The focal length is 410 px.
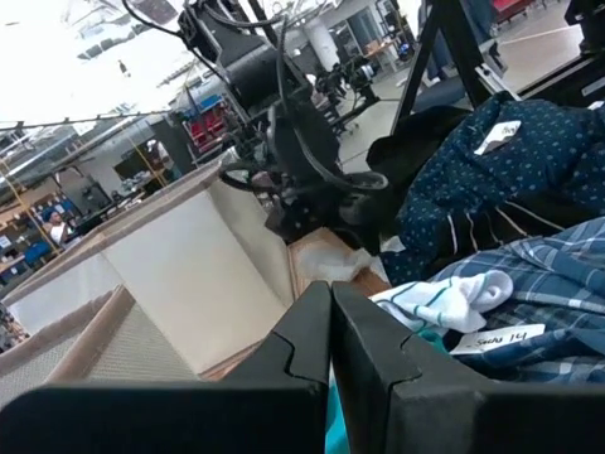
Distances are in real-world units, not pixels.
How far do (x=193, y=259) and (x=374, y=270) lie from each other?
219mm

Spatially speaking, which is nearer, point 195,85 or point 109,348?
point 109,348

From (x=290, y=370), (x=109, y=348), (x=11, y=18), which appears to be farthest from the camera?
(x=11, y=18)

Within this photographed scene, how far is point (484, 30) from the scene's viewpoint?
2688 mm

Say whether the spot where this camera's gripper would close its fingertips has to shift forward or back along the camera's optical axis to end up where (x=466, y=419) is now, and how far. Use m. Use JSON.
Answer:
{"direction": "back", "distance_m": 0.069}

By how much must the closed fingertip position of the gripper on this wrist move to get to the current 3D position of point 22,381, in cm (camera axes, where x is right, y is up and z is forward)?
(-14.5, -5.6, 8.5)

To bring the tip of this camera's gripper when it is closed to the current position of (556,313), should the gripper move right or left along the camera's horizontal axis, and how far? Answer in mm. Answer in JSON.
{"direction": "right", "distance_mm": 142}

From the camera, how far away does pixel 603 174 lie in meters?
0.35

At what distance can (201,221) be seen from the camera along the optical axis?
0.44 m

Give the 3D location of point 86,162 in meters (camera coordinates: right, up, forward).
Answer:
(-2.517, 0.755, 4.687)

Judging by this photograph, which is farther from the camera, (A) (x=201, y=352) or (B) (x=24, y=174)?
(B) (x=24, y=174)

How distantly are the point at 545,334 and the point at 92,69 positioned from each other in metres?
5.12

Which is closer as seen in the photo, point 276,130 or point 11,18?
point 276,130

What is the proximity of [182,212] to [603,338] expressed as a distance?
37.2cm

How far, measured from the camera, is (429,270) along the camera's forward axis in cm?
42.1

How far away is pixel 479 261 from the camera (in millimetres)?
319

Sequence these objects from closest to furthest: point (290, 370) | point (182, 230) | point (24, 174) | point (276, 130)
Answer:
point (290, 370) < point (276, 130) < point (182, 230) < point (24, 174)

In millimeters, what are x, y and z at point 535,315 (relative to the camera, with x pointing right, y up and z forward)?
(141, -54, 248)

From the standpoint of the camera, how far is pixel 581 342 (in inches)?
7.80

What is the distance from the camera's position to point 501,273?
0.28 m

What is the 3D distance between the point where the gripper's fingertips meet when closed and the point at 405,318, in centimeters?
18.7

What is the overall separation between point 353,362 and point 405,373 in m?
0.02

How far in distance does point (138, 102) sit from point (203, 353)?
15.426ft

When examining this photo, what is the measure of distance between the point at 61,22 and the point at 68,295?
189.17 inches

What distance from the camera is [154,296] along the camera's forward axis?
0.47 meters

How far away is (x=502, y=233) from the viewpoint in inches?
14.83

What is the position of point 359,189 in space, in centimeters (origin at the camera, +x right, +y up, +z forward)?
(5.7, 3.7, 41.1)
